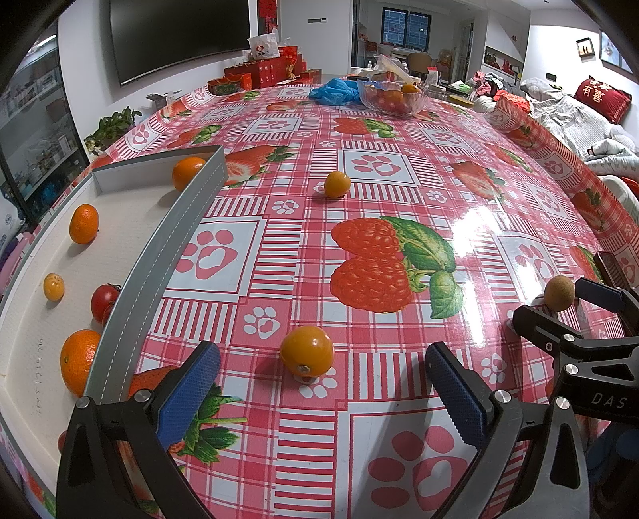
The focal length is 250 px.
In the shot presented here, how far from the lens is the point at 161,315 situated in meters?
0.12

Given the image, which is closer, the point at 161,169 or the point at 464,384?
the point at 464,384

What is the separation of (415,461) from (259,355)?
0.09m

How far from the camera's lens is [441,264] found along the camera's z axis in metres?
0.15

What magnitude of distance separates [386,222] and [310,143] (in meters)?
0.15

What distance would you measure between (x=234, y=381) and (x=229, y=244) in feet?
0.30

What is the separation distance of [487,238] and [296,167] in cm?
18.3

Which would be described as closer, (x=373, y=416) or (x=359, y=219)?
(x=373, y=416)

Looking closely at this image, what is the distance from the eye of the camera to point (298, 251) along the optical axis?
15.4 cm

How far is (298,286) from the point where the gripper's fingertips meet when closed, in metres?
0.03

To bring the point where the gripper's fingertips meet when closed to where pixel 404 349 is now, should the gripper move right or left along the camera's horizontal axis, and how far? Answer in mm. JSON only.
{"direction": "right", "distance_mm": 42}

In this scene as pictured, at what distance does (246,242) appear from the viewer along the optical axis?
16.0 centimetres

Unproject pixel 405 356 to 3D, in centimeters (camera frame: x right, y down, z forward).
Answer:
(4.1, 4.1, 11.3)

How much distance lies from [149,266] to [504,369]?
21.0cm

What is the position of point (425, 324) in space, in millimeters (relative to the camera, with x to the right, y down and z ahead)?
(56, 28, 123)

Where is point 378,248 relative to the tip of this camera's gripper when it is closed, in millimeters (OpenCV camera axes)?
(37, -51, 26)

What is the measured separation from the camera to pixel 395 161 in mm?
232

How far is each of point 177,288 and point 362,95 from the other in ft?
1.36

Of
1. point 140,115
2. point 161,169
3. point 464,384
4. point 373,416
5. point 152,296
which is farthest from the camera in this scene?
point 140,115

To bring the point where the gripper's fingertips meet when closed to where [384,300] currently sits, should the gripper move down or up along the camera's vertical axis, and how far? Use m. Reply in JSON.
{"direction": "up", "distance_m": 0.020}

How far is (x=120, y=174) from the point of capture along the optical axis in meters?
0.20

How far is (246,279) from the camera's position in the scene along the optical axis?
141 millimetres

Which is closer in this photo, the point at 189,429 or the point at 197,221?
the point at 189,429

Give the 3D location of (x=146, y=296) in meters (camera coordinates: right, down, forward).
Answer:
(-0.100, 0.013, 0.114)

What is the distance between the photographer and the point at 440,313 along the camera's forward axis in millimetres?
128

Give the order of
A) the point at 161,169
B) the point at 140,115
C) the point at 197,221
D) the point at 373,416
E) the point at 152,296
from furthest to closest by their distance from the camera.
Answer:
the point at 140,115, the point at 161,169, the point at 197,221, the point at 152,296, the point at 373,416

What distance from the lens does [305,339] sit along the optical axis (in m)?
0.10
